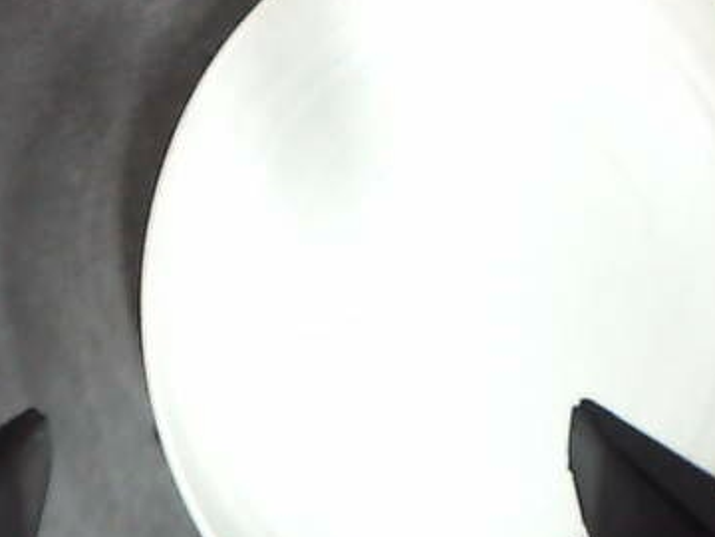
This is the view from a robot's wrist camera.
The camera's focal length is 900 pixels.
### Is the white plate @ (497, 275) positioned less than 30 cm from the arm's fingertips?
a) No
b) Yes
b

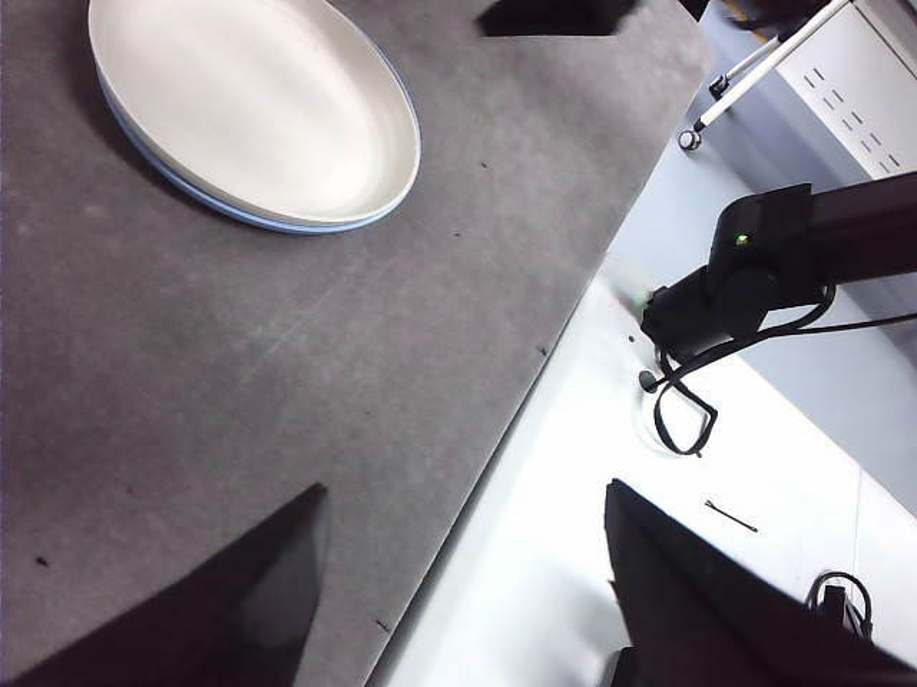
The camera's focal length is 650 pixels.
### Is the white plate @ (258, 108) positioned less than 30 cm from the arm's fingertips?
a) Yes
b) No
b

